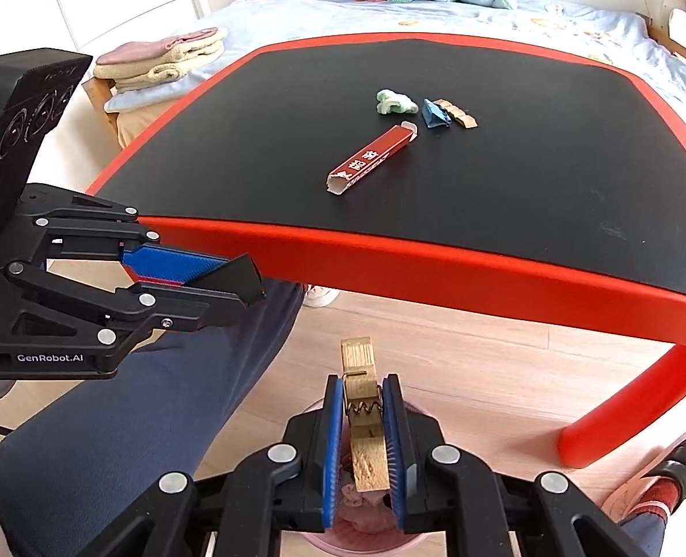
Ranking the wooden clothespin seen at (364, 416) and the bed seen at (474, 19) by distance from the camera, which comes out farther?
bed
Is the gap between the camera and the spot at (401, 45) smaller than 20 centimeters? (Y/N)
N
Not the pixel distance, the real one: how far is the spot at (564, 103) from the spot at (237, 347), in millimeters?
476
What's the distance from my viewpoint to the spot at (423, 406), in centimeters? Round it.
60
